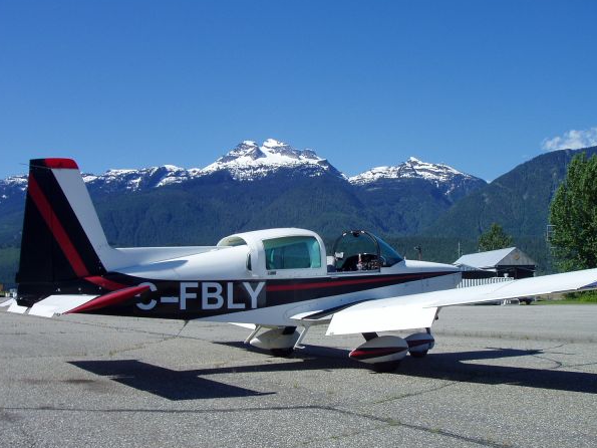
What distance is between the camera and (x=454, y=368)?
10851 millimetres

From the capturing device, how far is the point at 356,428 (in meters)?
6.33

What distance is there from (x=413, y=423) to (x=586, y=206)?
58.3 m

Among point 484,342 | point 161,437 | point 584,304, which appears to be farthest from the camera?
point 584,304

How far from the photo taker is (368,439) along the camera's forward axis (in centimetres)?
590

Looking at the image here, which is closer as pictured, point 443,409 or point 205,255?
point 443,409

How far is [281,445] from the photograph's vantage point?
5662mm

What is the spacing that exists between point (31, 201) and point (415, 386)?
629cm

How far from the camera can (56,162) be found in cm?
978

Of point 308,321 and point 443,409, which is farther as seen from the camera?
point 308,321

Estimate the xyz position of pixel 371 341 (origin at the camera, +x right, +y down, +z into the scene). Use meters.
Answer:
(1.19, 1.91, 10.48)

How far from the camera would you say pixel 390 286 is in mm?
12195

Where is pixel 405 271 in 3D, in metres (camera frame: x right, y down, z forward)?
(2.08, 0.92, 12.45)

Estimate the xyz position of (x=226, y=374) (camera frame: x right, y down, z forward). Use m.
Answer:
(-1.12, 2.33, 9.96)

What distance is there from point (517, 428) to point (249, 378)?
432 cm

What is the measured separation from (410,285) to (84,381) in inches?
248

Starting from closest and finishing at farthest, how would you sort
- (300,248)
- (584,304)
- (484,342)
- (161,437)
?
(161,437) < (300,248) < (484,342) < (584,304)

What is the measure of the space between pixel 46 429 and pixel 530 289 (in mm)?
6410

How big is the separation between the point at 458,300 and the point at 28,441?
6028 millimetres

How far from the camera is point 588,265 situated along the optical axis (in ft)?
188

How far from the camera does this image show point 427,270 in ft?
41.9

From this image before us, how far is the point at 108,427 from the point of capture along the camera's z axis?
20.5ft

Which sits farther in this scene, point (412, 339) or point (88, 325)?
point (88, 325)
